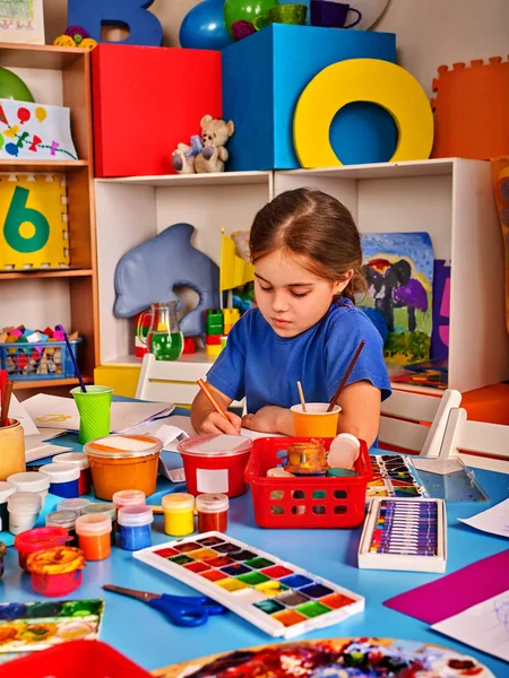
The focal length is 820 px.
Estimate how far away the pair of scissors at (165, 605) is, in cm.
83.3
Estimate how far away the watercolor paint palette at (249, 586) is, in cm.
87.5
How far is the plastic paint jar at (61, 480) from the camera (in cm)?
118.8
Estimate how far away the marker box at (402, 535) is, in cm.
100.1
